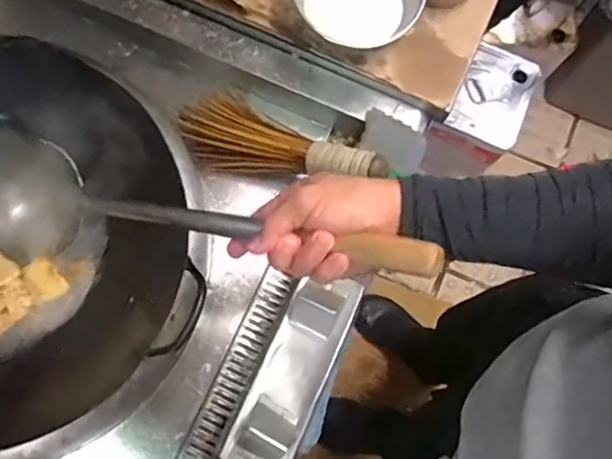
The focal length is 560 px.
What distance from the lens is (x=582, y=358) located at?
40.8 cm

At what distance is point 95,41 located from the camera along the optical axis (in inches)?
32.52

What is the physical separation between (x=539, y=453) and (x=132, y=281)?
0.463 m

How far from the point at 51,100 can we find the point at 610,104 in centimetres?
148.4

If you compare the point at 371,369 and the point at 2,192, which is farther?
the point at 371,369

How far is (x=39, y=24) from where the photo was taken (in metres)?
0.816

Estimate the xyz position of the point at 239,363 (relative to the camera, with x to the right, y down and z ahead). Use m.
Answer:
(-0.089, 0.177, 0.736)

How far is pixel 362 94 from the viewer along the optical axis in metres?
0.786

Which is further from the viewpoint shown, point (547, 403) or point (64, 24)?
point (64, 24)

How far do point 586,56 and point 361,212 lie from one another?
130.5 centimetres

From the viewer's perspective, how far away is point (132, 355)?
21.79 inches

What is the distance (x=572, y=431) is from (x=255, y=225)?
0.285m

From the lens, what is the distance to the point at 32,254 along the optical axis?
649 mm

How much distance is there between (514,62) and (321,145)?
768 millimetres

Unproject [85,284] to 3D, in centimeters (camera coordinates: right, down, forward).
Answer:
(-26.8, 6.6, 66.3)

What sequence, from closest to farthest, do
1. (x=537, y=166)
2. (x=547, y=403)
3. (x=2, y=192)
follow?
(x=547, y=403) → (x=2, y=192) → (x=537, y=166)

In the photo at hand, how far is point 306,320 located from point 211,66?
41.5cm

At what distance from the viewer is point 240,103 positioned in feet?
2.670

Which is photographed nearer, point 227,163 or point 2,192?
point 2,192

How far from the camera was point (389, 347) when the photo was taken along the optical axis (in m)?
1.402

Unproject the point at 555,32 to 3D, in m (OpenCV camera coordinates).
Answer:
(0.572, -0.453, 1.322)

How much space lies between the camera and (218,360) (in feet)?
2.416

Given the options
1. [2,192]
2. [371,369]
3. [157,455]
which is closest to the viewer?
[2,192]
